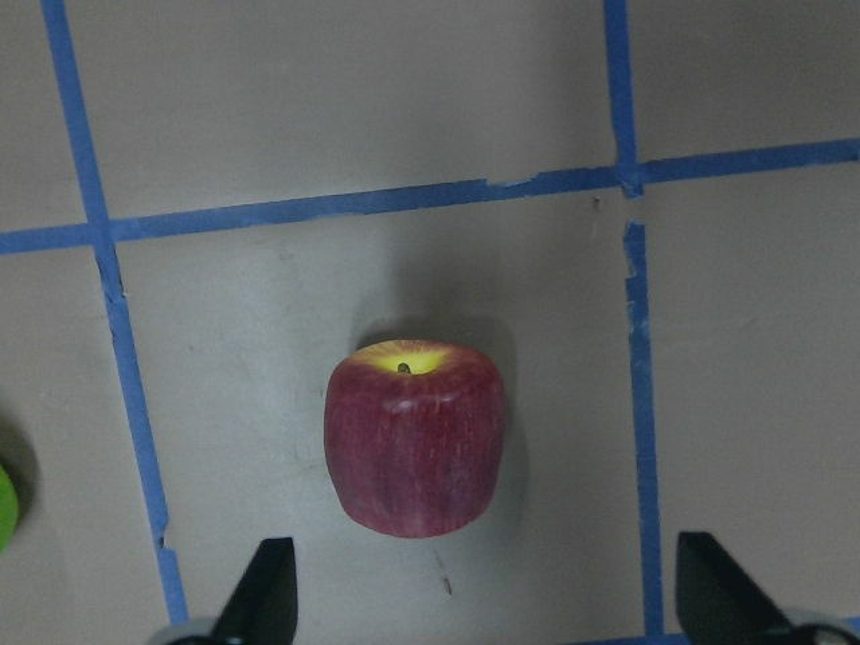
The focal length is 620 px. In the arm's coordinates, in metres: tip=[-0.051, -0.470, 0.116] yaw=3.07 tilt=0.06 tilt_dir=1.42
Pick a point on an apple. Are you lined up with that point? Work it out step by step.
Apple: at (413, 433)
Going straight down, the gripper lands at: (469, 444)
Offset right in the picture: about -0.021 m
Offset up in the picture: about 0.008 m
Picture right, in the arm's axes = (cos(yaw), sin(yaw)) = (cos(3.07), sin(3.07)) = (-0.997, 0.072)
Picture up, in the arm's axes = (-sin(yaw), cos(yaw)) = (-0.072, -0.997)
Move = offset right * picture right + offset up * picture up = -0.021 * (-0.997, 0.072) + 0.008 * (-0.072, -0.997) = (0.020, -0.009) m
Goal = tip + move = (-0.051, -0.470) + (0.020, -0.009) = (-0.031, -0.479) m
Length of the move = sqrt(0.020^2 + (-0.009)^2) = 0.022 m
Lined up (within 0.02 m)? 0.022 >= 0.02, so no
